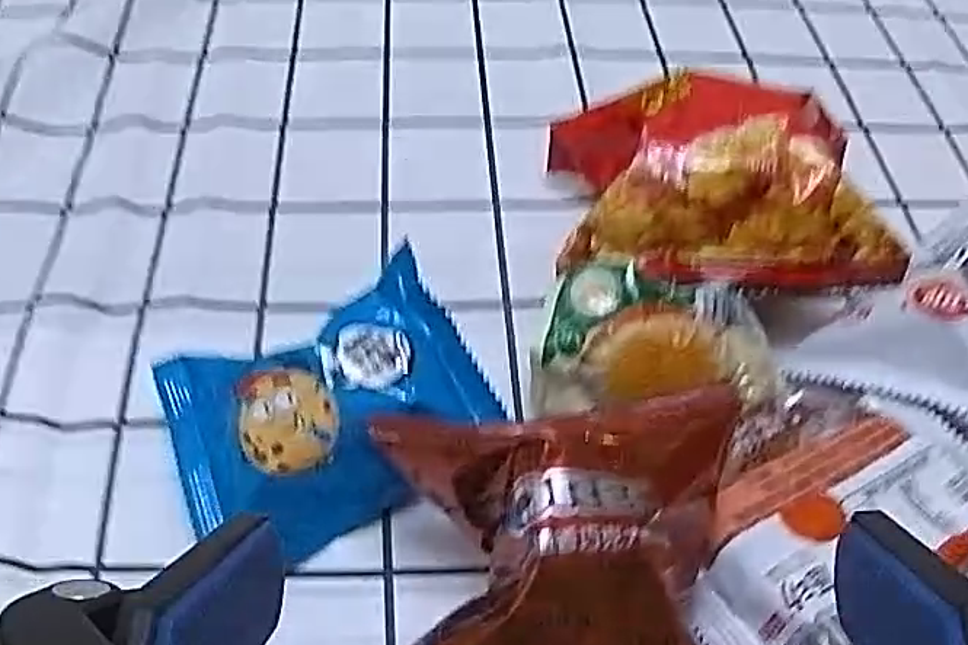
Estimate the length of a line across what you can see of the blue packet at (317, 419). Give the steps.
Physical size ~ 8.2 cm
Edge pixels: (184, 485), (467, 347)
Apparent size = sqrt((467 - 184)**2 + (485 - 347)**2) = 315 px
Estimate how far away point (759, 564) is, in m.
0.248
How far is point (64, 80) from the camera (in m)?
0.401
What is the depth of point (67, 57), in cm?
41.0
